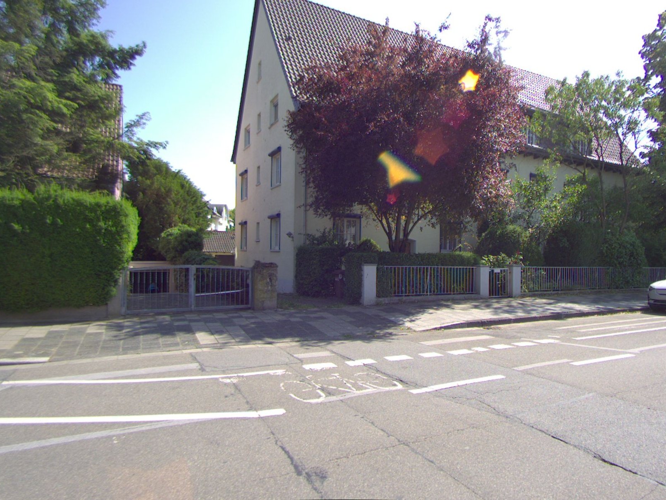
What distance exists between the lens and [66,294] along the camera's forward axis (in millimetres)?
8643

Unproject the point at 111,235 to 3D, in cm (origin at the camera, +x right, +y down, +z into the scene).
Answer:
(-470, -29, 889)

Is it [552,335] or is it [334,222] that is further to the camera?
[334,222]

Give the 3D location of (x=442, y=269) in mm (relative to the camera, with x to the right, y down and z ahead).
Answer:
(3655, 633, 13519)

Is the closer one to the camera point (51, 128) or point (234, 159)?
point (51, 128)

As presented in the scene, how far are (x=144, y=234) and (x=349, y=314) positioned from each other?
26834mm

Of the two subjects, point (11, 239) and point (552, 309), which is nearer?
point (11, 239)

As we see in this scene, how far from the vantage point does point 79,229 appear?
8603 millimetres

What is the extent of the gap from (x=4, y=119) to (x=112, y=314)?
8.34m

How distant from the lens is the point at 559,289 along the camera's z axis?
1559 centimetres

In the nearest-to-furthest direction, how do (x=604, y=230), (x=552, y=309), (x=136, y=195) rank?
1. (x=552, y=309)
2. (x=604, y=230)
3. (x=136, y=195)

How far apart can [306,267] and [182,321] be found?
6935 mm

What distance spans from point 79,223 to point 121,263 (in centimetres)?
113

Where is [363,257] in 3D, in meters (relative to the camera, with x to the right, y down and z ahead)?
(0.91, 0.21, 12.06)

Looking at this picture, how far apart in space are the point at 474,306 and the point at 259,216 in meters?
13.6

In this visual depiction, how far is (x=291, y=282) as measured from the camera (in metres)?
17.3

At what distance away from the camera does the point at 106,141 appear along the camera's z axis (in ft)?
48.6

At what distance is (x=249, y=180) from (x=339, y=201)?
1176cm

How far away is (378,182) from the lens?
1275 cm

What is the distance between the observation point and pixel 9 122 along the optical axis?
512 inches

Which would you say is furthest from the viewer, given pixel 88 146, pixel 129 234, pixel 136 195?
pixel 136 195

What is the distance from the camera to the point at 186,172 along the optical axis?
33.0 metres

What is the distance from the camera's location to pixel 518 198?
75.8ft
